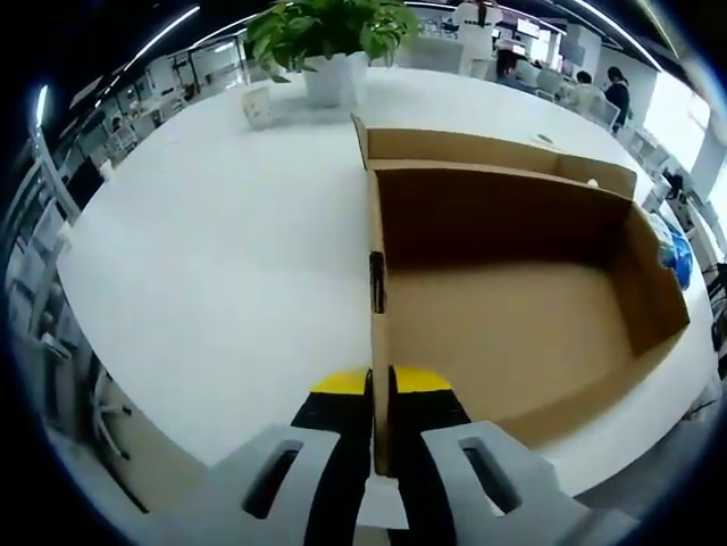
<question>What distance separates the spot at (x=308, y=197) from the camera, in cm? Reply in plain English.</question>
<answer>The spot at (x=308, y=197) is at a depth of 26.1 cm.</answer>
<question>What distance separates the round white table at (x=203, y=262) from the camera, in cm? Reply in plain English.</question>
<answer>The round white table at (x=203, y=262) is at a depth of 21.5 cm.</answer>
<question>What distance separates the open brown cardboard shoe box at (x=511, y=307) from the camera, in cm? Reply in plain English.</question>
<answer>The open brown cardboard shoe box at (x=511, y=307) is at a depth of 17.1 cm.</answer>
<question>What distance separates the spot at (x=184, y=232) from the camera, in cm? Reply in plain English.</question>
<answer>The spot at (x=184, y=232) is at a depth of 24.3 cm.</answer>
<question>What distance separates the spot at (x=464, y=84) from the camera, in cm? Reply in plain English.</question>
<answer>The spot at (x=464, y=84) is at a depth of 60.9 cm.</answer>
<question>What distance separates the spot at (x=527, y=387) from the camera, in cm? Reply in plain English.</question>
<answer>The spot at (x=527, y=387) is at a depth of 13.3 cm.</answer>
